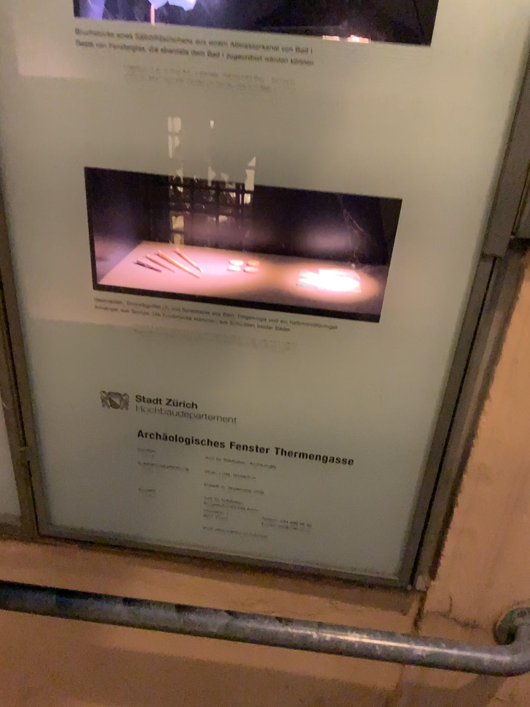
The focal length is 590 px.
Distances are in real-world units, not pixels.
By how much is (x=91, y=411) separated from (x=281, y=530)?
340 mm

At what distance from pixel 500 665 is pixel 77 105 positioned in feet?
3.11

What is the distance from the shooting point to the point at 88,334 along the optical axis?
0.79 m

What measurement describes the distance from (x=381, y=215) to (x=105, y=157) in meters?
0.42

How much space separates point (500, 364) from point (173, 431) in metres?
0.45

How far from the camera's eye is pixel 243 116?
63 centimetres

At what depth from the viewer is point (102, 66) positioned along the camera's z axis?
63 cm

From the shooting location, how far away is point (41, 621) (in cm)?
107

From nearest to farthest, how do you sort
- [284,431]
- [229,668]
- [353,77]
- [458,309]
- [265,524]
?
1. [353,77]
2. [458,309]
3. [284,431]
4. [265,524]
5. [229,668]

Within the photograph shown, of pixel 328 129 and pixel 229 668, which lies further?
pixel 229 668

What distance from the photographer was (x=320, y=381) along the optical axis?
2.55 feet

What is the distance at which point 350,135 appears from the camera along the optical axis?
63 centimetres

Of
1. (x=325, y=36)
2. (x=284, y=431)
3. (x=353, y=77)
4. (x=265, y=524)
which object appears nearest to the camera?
(x=353, y=77)

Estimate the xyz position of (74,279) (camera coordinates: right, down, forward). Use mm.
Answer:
(-242, -85, 750)

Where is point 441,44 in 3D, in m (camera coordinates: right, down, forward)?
(0.18, -0.30, 0.58)

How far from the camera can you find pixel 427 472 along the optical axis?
813 millimetres

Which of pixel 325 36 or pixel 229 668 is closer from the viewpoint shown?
pixel 325 36

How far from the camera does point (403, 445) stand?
81cm

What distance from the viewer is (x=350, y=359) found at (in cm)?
76

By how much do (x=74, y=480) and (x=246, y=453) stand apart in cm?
28

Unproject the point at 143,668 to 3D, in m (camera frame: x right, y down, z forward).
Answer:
(-0.23, 0.60, 1.10)

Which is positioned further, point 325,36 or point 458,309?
point 458,309

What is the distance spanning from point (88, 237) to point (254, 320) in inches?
9.0
